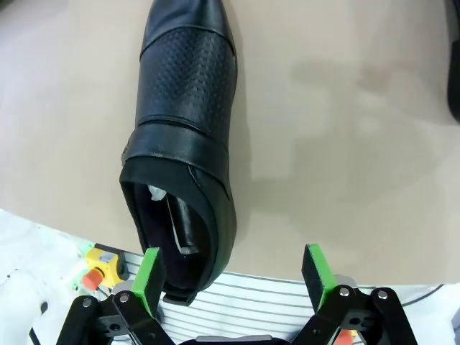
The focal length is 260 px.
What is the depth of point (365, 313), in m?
0.083
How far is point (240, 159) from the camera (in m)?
0.239
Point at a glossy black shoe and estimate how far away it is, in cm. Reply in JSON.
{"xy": [187, 115], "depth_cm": 16.4}
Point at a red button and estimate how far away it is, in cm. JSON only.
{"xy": [92, 279], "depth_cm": 45.3}
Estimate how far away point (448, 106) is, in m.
0.171
